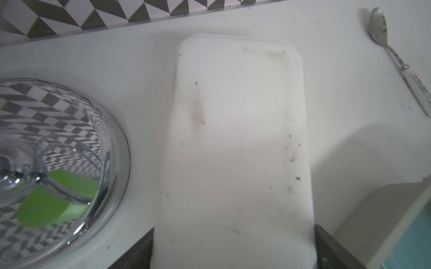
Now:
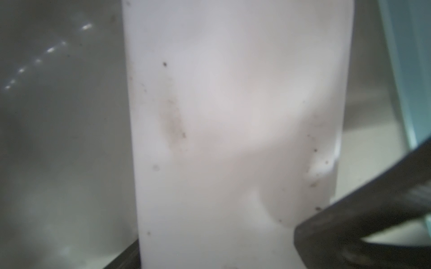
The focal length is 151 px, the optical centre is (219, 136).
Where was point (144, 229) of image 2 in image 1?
moved
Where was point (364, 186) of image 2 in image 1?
moved
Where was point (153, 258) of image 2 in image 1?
moved
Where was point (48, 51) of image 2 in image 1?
out of view
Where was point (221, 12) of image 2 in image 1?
out of view
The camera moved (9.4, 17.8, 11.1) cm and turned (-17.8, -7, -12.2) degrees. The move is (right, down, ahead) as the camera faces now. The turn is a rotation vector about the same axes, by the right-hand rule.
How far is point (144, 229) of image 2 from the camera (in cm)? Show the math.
Match in image 1: it moved, so can't triangulate
Depth ≈ 6.8 cm
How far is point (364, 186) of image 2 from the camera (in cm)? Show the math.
Match in image 1: it moved, so can't triangulate
Depth ≈ 4.8 cm
